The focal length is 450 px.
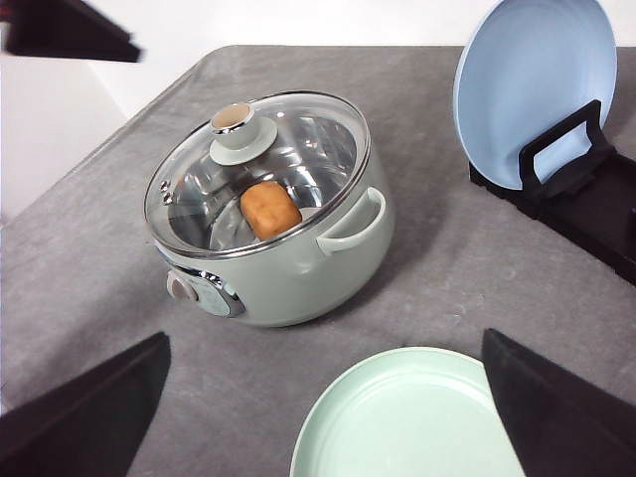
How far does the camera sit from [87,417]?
3.30 inches

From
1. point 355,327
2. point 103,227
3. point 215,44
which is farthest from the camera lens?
point 215,44

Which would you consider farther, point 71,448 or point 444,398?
point 444,398

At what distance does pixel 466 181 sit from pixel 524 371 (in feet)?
1.54

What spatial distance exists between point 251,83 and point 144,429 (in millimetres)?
856

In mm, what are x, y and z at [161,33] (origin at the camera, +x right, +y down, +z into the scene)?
(-425, -525, 1162)

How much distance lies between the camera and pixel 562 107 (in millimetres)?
484

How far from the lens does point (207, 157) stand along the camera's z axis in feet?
1.61

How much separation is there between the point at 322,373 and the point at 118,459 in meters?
0.35

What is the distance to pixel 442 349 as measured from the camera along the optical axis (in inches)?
15.18

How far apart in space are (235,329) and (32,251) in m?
0.43

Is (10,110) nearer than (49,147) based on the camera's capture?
Yes

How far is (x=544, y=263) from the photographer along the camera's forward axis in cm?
44.0

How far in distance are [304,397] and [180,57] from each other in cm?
105.5

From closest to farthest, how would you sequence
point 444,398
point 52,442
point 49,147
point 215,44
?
1. point 52,442
2. point 444,398
3. point 215,44
4. point 49,147

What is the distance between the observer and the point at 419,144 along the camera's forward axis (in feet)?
2.01

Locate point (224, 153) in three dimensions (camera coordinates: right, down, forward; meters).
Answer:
(-0.097, -0.079, 0.425)

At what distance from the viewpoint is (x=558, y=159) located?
0.49 meters

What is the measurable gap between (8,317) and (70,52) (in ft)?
1.84

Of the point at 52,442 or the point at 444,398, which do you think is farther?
the point at 444,398

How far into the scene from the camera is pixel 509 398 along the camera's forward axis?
103 mm

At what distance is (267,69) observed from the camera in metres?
0.91

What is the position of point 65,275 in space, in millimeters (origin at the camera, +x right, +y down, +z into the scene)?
(-378, 56, 653)
